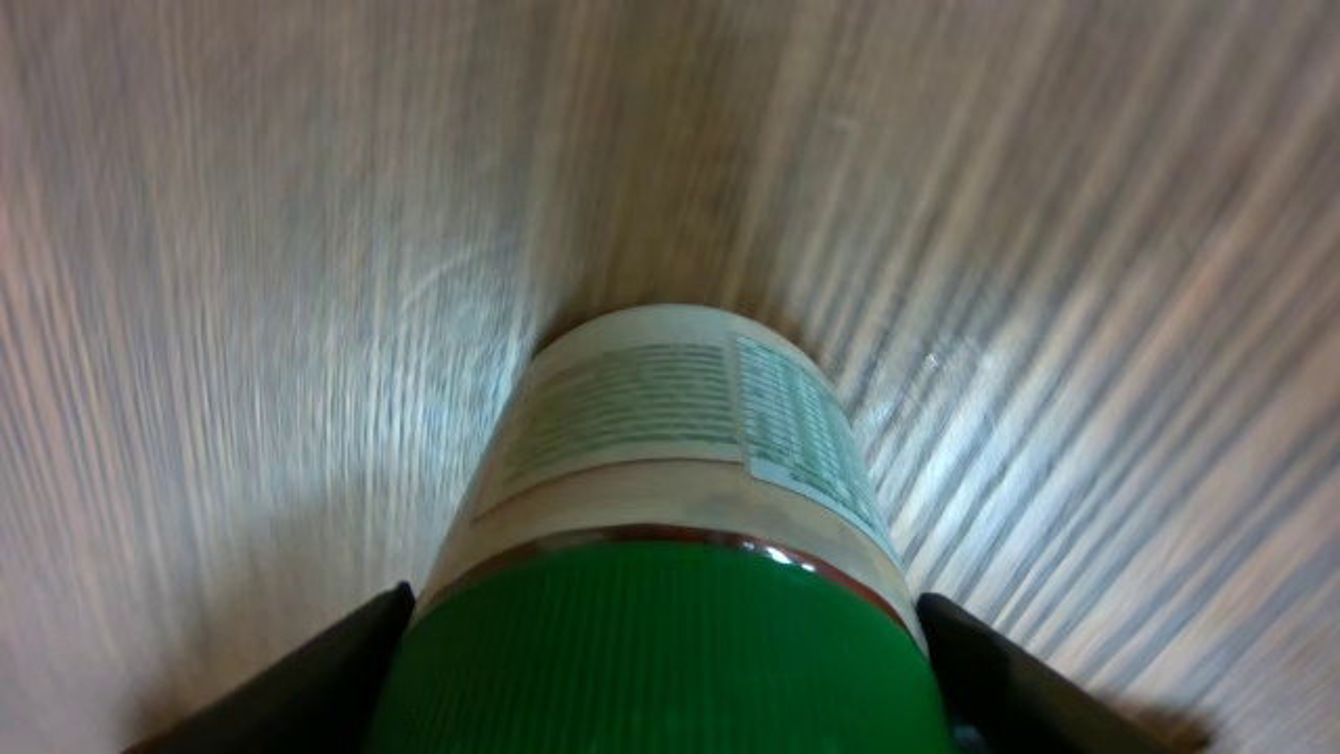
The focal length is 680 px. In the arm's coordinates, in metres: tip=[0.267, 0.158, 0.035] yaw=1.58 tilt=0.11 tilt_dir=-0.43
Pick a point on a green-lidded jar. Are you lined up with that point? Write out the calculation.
Green-lidded jar: pixel (671, 449)
Going straight down, the gripper lands at: (676, 428)
Gap right in the picture ≈ 0.001 m
Gap up in the picture ≈ 0.028 m, after correcting for the viewing angle (in raw pixels, the point is below the landing spot)
Picture right, in the arm's axes = (cos(yaw), sin(yaw)) = (cos(1.58), sin(1.58)) = (-0.009, 1.000)
Picture up, in the arm's axes = (-sin(yaw), cos(yaw)) = (-1.000, -0.009)
Move = gap right · picture right + gap up · picture up = 0.001 · (-0.009, 1.000) + 0.028 · (-1.000, -0.009) = (-0.028, 0.001) m
New position = tip + move = (0.267, 0.158) + (-0.028, 0.001) = (0.239, 0.159) m
Length of the move = √((-0.028)² + 0.001²) = 0.028 m
Lined up (within 0.02 m)? 0.028 ≥ 0.02, so no
